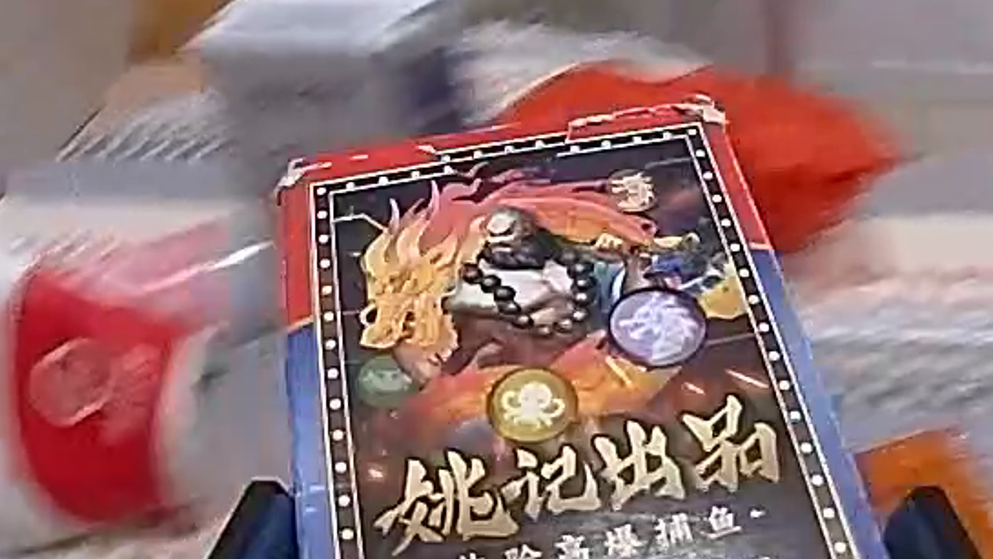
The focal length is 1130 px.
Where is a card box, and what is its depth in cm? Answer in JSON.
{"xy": [574, 494], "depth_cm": 10.9}
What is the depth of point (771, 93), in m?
0.36
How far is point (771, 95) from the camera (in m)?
0.36
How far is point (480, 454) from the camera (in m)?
0.11
